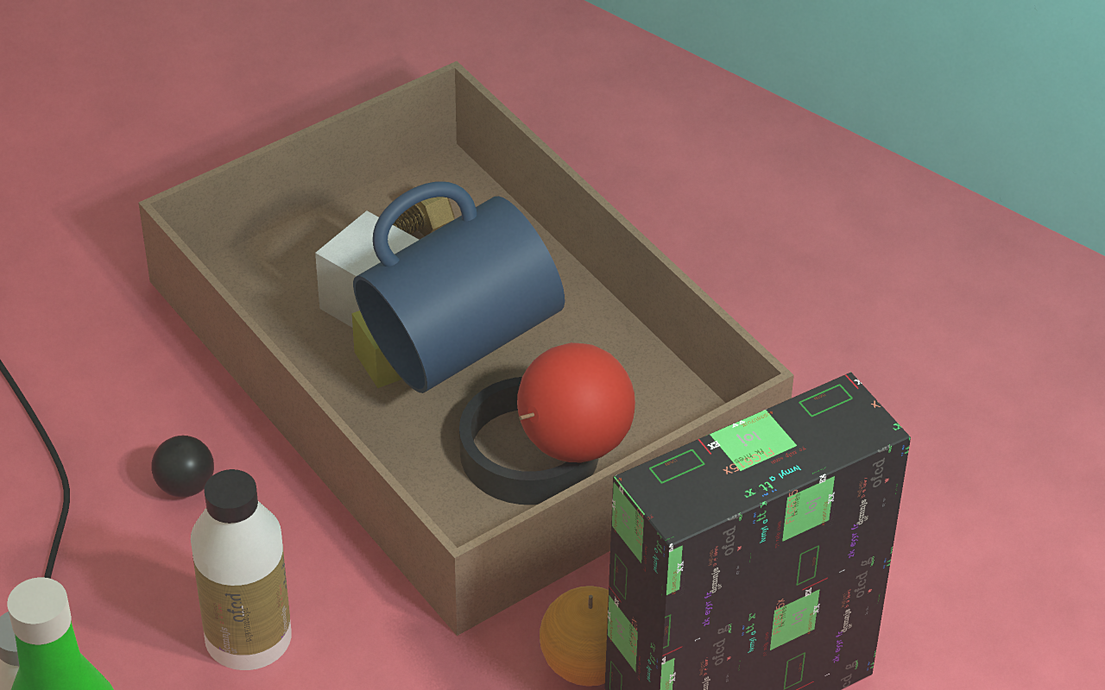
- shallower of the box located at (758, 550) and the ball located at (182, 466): The box
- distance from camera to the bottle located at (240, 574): 1.50 m
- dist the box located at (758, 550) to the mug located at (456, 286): 0.32 m
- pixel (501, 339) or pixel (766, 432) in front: Pixel (766, 432)
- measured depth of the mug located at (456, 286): 1.63 m
